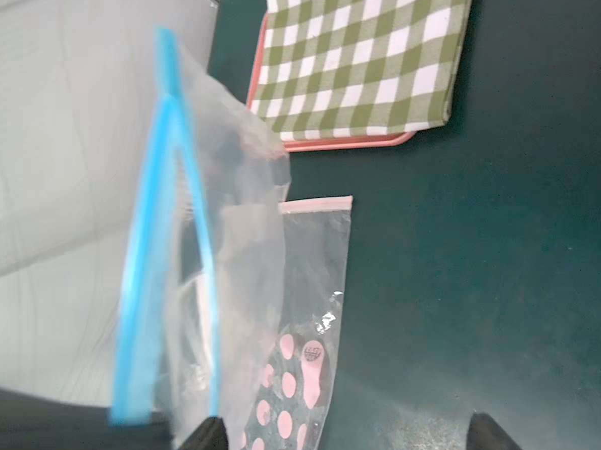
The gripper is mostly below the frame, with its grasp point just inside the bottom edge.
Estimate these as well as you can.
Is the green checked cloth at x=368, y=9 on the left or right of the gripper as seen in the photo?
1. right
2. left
1. right

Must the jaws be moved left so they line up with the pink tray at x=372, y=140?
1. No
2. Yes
1. No

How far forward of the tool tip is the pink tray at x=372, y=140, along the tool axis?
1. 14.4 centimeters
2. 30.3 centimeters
2. 30.3 centimeters

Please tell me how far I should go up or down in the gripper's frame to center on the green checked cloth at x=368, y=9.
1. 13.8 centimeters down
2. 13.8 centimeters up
2. 13.8 centimeters up

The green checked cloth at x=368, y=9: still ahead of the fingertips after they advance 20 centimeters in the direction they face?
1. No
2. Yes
2. Yes

